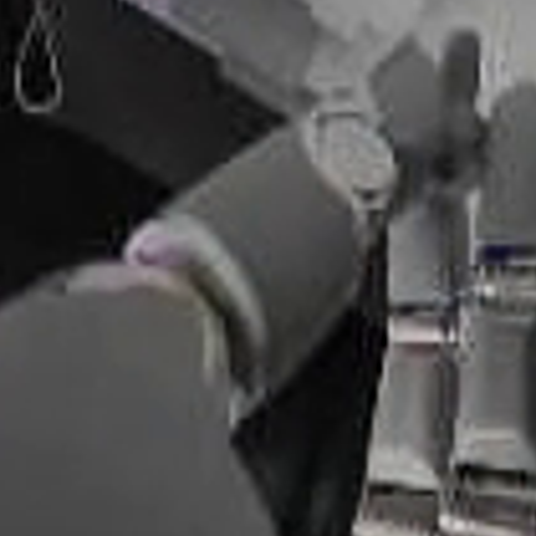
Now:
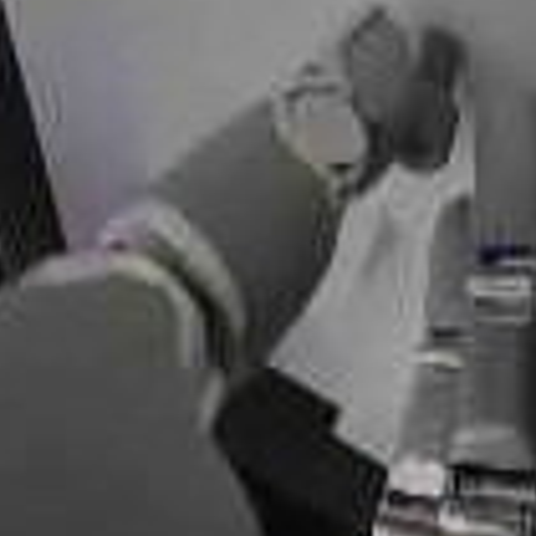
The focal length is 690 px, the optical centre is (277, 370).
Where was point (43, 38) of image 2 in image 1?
out of view
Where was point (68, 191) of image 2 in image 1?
out of view
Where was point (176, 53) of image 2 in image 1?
out of view
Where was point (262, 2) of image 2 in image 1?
out of view
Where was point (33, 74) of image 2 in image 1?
out of view
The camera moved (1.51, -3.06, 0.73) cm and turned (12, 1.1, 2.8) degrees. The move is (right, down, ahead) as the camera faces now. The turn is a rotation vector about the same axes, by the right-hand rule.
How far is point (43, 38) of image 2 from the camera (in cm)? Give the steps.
Match in image 1: out of view, so can't triangulate
Depth by eye ≈ 19.1 cm
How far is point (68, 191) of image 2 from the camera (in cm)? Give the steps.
Match in image 1: out of view, so can't triangulate
Depth by eye ≈ 28.1 cm
